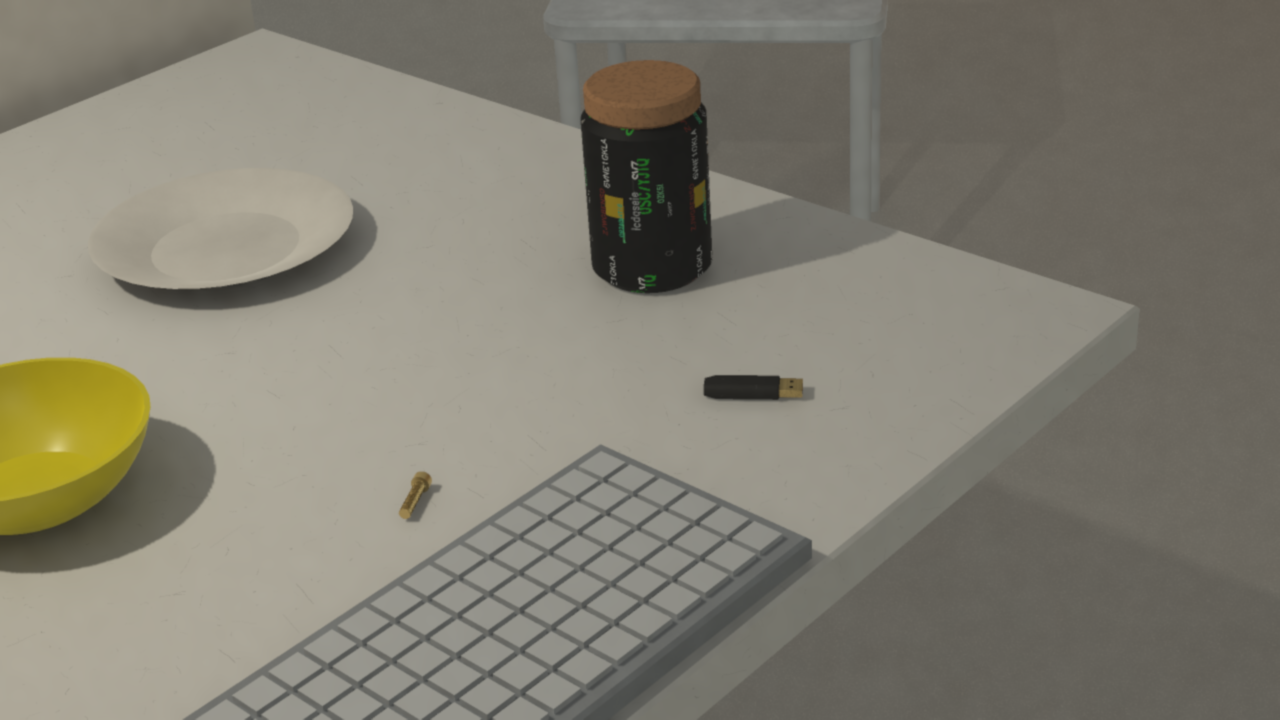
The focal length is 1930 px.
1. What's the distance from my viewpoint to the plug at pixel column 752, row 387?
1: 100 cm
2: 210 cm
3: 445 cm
1: 100 cm
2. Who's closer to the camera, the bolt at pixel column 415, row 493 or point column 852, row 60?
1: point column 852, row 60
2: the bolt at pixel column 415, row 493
2: the bolt at pixel column 415, row 493
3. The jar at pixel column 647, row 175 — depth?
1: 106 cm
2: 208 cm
1: 106 cm
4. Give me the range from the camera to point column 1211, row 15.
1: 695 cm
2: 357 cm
2: 357 cm
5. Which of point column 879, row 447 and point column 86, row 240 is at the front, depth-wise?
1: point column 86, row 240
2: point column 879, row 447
2: point column 879, row 447
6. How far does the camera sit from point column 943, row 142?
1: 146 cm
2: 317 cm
2: 317 cm
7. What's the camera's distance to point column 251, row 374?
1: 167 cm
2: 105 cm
2: 105 cm
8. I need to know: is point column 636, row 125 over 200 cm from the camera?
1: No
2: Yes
1: No
